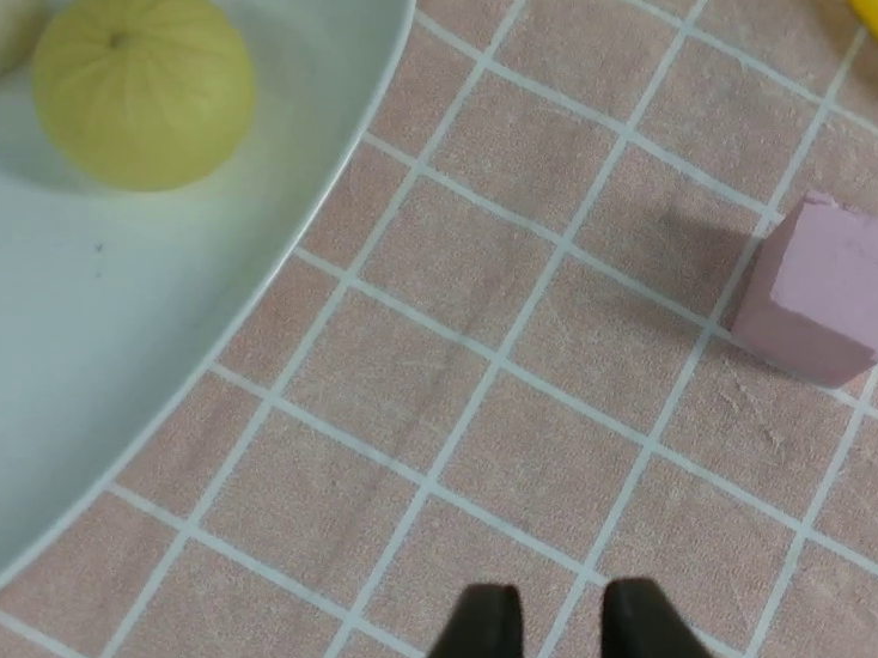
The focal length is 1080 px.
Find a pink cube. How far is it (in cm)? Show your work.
Location: (839, 266)
Edges: (793, 372), (862, 215)
Span in the image = sqrt((862 - 793)^2 + (372 - 215)^2) = 171 px
Physical span ≈ 4.7 cm
Depth = focal length * physical span / span in the image = 1080 * 4.7 / 171 = 29.7 cm
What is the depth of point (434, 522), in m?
0.29
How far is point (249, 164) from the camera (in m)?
0.31
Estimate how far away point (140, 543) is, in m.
0.29
